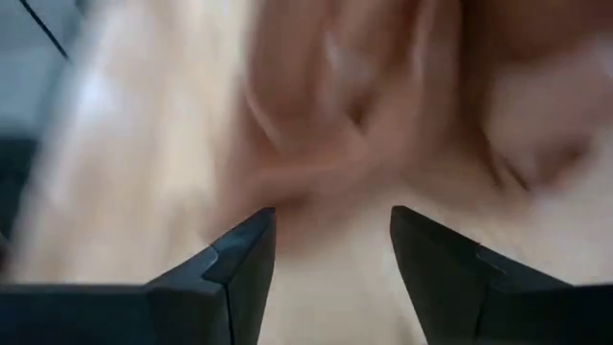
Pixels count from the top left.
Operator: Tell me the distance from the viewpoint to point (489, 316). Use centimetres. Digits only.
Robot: 6.0
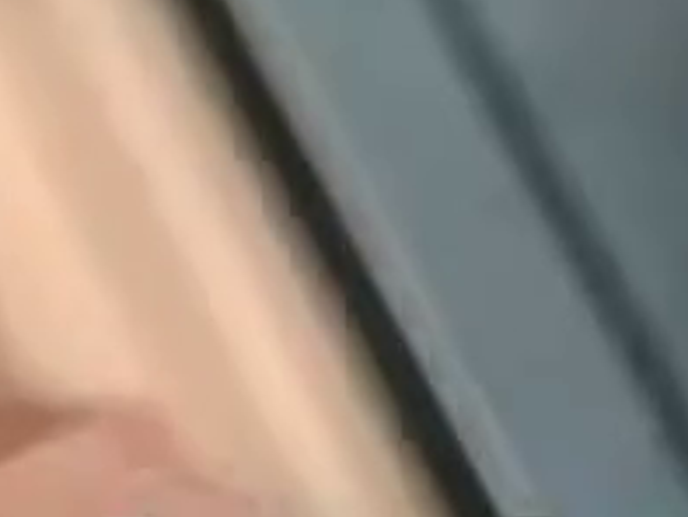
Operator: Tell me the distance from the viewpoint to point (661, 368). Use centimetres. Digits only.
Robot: 182.8
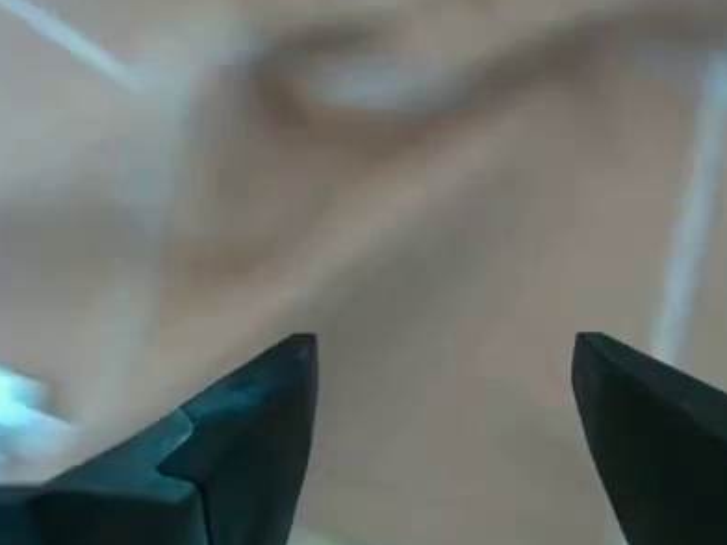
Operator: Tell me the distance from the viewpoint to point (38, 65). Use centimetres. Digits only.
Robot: 21.2
